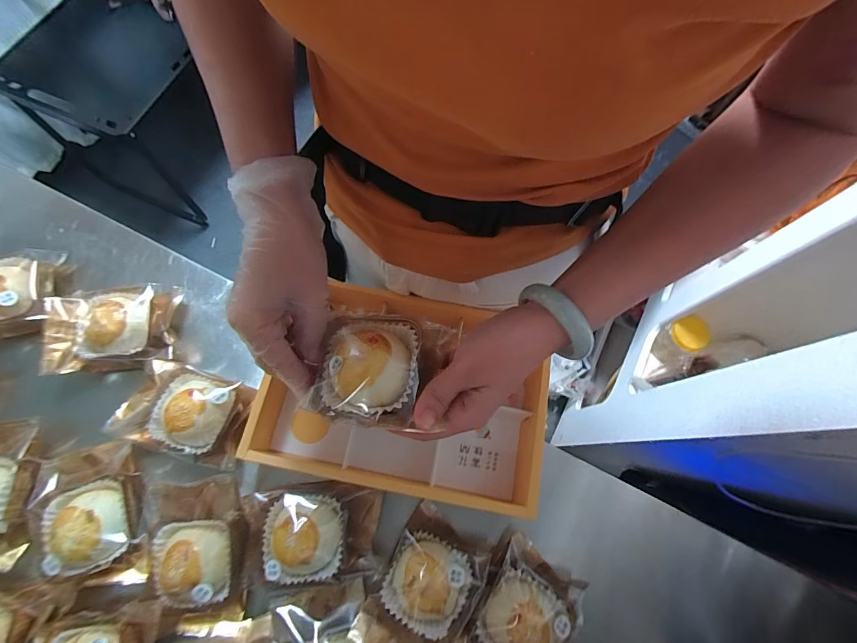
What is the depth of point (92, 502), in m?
0.32
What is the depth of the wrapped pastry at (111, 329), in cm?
38.9
